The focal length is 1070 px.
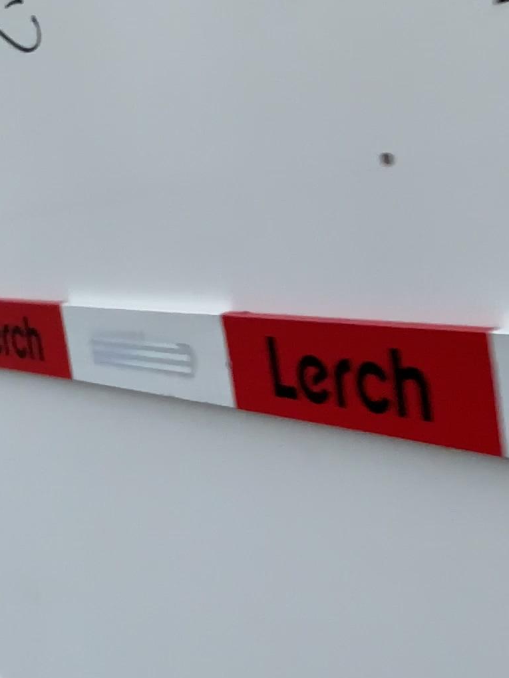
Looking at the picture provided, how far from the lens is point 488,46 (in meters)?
1.12

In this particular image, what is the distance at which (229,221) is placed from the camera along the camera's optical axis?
1.54 m

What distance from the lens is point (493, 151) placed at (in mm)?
1142

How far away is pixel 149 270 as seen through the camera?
174cm

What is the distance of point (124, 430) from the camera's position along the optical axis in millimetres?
1921

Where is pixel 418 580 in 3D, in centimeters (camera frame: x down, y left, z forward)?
(31, -21, 140)

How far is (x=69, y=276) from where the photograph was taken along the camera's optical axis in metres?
1.95

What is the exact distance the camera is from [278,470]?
1588 millimetres

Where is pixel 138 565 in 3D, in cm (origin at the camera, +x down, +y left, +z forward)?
(42, 21, 199)

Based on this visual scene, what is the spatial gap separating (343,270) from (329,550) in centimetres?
42

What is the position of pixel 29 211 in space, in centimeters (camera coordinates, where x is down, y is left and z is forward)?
(-24, 43, 202)

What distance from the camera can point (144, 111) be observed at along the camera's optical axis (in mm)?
1647

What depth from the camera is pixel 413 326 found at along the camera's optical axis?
1280 mm
